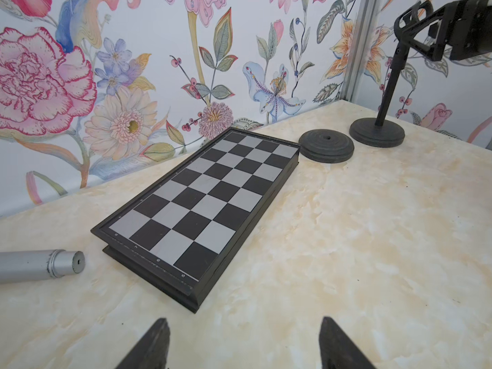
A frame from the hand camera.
Suppose you stand behind the camera facing the same way. Which shoulder, left or right, is the black ribbed disc at column 327, row 146 farther from?
Answer:
left
Panning which way, right or left, would carry the black ribbed disc at column 327, row 146 out of view before it ever reaches the centre?
Answer:
left
